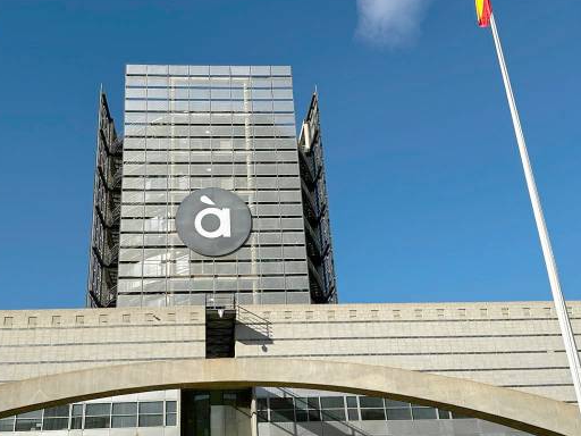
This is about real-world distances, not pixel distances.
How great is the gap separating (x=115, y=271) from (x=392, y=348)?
91.7 feet

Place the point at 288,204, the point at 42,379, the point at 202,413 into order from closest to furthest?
the point at 42,379 → the point at 202,413 → the point at 288,204

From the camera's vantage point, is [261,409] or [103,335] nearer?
[261,409]

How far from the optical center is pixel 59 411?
29347mm

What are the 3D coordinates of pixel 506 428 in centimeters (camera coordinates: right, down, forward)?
(1071, 1048, 3184)

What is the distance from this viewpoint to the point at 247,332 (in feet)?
125

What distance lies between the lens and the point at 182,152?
170 ft

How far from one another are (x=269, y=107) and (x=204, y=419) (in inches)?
1286

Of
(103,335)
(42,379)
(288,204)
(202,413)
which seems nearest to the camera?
(42,379)

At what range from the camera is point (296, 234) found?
50275 millimetres

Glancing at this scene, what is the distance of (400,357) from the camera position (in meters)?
37.6

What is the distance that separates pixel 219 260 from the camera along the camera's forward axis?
4829 cm

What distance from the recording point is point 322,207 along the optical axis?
56778 millimetres

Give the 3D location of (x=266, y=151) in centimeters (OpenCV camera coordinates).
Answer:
(-212, -561, 5375)

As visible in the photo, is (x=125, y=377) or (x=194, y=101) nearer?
(x=125, y=377)

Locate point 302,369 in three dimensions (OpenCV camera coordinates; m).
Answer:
(0.29, 3.81, 15.78)

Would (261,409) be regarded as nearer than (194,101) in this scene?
Yes

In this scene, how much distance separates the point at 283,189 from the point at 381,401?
24.1 metres

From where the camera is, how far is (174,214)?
161 feet

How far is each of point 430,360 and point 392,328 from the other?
289 centimetres

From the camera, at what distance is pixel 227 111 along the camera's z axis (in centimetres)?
5545

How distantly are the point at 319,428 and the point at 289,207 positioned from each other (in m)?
23.5

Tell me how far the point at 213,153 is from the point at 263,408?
1058 inches
